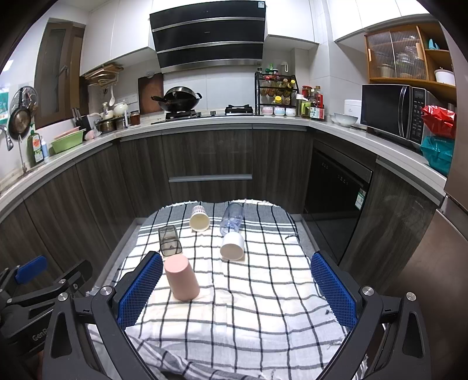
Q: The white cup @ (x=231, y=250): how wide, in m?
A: 0.064 metres
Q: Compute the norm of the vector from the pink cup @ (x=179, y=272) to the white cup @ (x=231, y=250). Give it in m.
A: 0.183 metres
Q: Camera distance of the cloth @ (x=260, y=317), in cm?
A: 34.4 centimetres
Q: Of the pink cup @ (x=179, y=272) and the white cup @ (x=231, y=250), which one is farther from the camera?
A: The white cup
